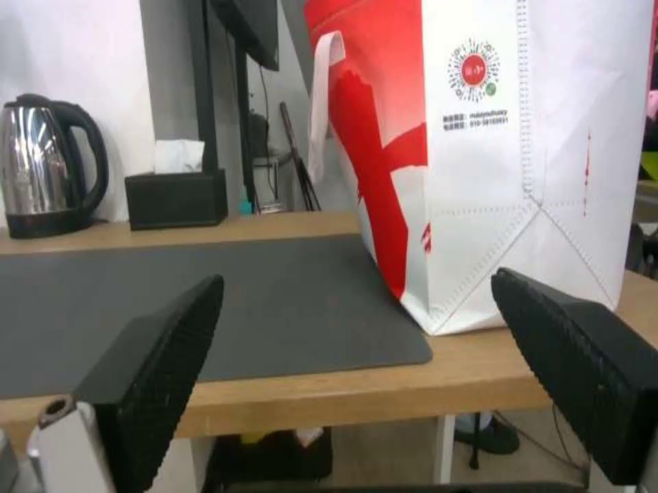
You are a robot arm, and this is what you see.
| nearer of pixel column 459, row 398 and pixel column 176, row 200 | pixel column 459, row 398 |
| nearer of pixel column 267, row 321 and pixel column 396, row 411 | pixel column 396, row 411 |
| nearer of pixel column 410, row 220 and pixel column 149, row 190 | pixel column 410, row 220 |
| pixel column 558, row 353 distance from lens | 9 cm |
